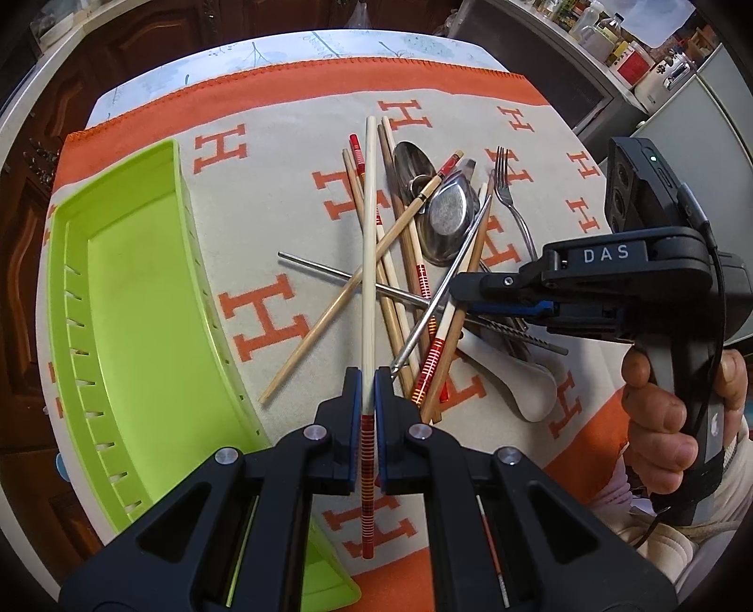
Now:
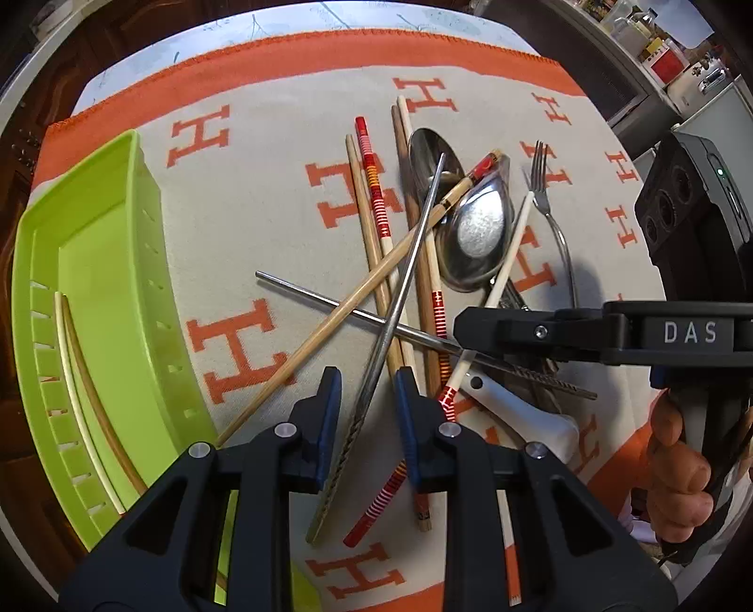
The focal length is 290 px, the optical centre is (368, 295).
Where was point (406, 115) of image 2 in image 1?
[389, 131]
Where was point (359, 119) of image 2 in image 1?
[352, 136]
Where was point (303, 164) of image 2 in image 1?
[310, 172]
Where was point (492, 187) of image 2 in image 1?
[457, 182]
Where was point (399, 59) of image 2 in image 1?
[382, 84]
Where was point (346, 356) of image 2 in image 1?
[355, 316]
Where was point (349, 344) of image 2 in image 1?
[354, 307]
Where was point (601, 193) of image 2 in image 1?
[562, 188]
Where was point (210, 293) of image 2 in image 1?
[239, 271]
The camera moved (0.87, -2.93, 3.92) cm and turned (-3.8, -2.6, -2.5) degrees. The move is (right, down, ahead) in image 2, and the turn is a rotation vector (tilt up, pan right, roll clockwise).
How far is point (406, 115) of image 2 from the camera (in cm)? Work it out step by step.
In image 1: (389, 131)
Lens distortion: too large to triangulate
Depth: about 17.4 cm
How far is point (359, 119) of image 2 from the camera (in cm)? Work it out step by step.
In image 1: (352, 136)
Lens distortion: too large to triangulate
Depth: about 16.7 cm
